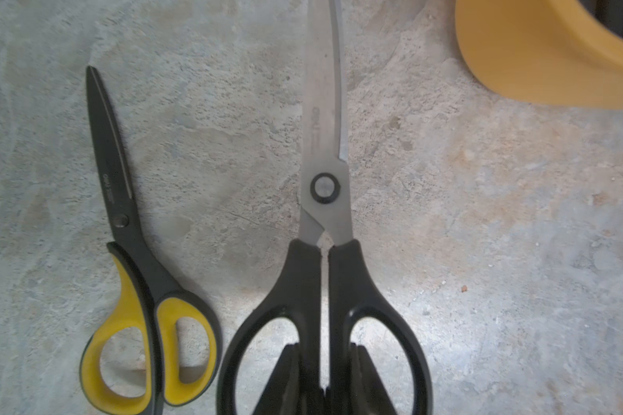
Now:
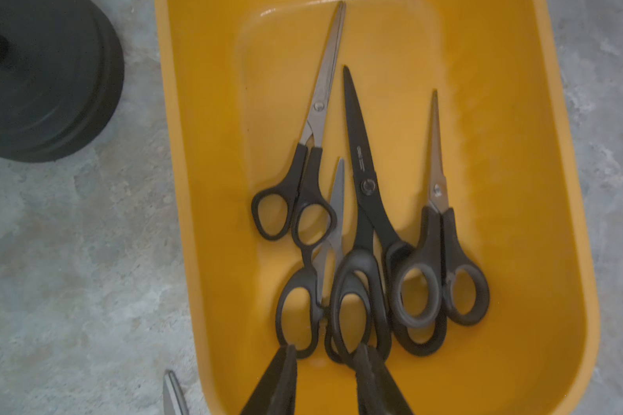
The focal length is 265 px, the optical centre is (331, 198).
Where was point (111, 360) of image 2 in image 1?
[260, 33]
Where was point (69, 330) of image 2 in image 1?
out of view
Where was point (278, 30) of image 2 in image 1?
out of view
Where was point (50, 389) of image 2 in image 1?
[184, 52]
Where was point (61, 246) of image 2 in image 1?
out of view
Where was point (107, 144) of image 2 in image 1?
out of view
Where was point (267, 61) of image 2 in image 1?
out of view
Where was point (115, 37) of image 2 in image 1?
out of view
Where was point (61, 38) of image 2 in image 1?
out of view
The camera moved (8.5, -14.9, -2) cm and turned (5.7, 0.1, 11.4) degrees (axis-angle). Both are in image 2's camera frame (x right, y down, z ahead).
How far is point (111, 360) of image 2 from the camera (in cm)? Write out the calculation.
In image 1: (260, 33)
Lens distortion: small, but non-square pixels can throw off triangulation
Depth by eye ~ 16.1 cm
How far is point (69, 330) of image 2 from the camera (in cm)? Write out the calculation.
In image 1: out of view, so can't triangulate
Depth by eye ~ 16.1 cm
